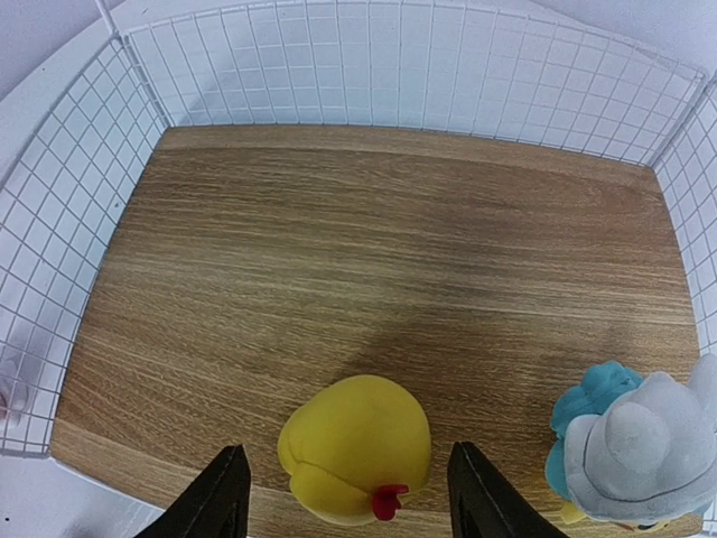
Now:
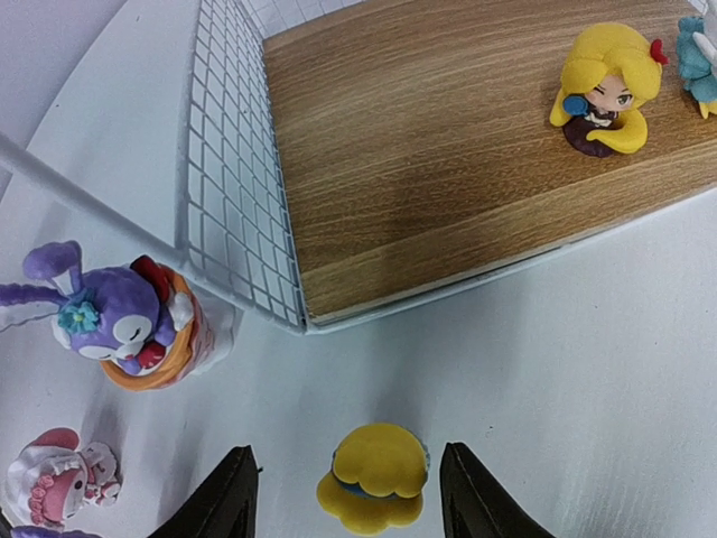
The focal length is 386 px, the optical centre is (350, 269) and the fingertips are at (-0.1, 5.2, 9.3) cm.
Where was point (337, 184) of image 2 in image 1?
[107, 356]
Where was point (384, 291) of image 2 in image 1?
[93, 474]
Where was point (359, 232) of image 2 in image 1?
[98, 414]
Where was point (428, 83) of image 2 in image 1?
[238, 288]
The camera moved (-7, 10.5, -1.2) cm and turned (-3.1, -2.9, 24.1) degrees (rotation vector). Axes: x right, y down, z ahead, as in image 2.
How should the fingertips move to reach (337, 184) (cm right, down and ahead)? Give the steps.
In image 1: (107, 356)
Lens distortion: too large to triangulate
Depth by eye: about 16.1 cm
Right of the camera = (x - centre x) * depth / focal length = (337 - 350) * 16.1 / 386 = -0.5 cm
Down from the camera = (y - centre y) * depth / focal length = (184 - 269) * 16.1 / 386 = -3.5 cm
From the fingertips = (right, down, depth) - fingertips = (-0.5, -3.5, 16.1) - (-0.1, 5.2, 9.3) = (-0.4, -8.7, 6.8) cm
Between the fingers? no
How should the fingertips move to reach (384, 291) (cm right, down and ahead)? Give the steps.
In image 1: (93, 474)
Lens distortion: too large to triangulate
Depth by eye: about 14.0 cm
Right of the camera = (x - centre x) * depth / focal length = (384 - 350) * 14.0 / 386 = 1.2 cm
Down from the camera = (y - centre y) * depth / focal length = (291 - 269) * 14.0 / 386 = 0.8 cm
From the fingertips = (right, down, depth) - fingertips = (1.2, 0.8, 14.0) - (-0.1, 5.2, 9.3) = (1.3, -4.4, 4.7) cm
Between the fingers? no
